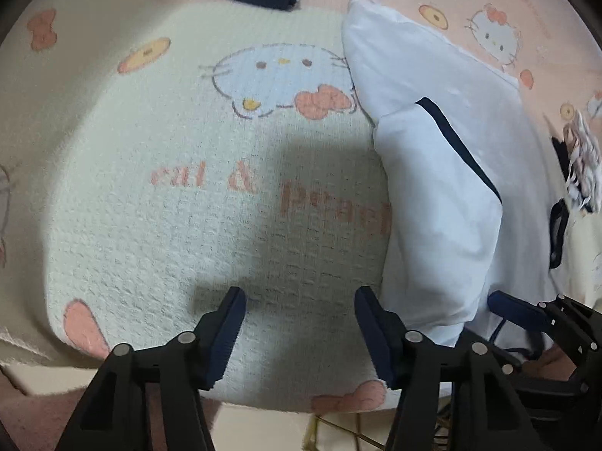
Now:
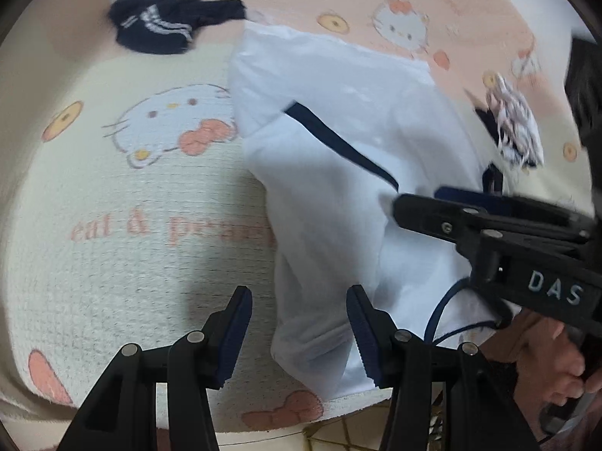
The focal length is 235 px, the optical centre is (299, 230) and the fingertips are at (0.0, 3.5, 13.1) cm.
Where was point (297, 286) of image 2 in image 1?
[405, 278]
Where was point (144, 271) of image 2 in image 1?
[245, 233]
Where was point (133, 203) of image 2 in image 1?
[238, 155]
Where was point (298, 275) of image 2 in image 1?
[408, 269]
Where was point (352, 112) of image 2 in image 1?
[457, 115]
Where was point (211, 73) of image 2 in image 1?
[323, 38]
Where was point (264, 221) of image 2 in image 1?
[380, 205]
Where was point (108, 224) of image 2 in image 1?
[203, 173]
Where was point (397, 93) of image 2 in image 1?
[492, 105]
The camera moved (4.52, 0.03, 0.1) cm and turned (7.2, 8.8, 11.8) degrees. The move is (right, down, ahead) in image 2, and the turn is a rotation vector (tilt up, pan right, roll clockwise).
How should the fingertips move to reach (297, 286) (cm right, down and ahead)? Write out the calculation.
In image 1: (405, 278)
Lens distortion: too large to triangulate
Depth: about 12.2 cm
Right of the camera = (x - centre x) * depth / focal length = (297 - 299) * 12.2 / 235 = -0.1 cm
Down from the camera = (y - centre y) * depth / focal length = (286 - 230) * 12.2 / 235 = 2.9 cm
From the fingertips = (right, down, depth) - fingertips = (-0.1, 2.9, 12.2) - (0.0, 3.5, 13.1) = (-0.1, -0.6, -0.9) cm
Would the fingertips close on that exact spot? yes
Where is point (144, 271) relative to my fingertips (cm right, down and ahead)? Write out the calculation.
In image 1: (245, 233)
Lens distortion: too large to triangulate
Depth: about 11.3 cm
Right of the camera: about -8.9 cm
Down from the camera: about 2.4 cm
From the fingertips = (right, down, depth) - fingertips = (-8.9, 2.4, 11.3) - (0.0, 3.5, 13.1) = (-8.9, -1.1, -1.8) cm
Would the fingertips close on that exact spot? no
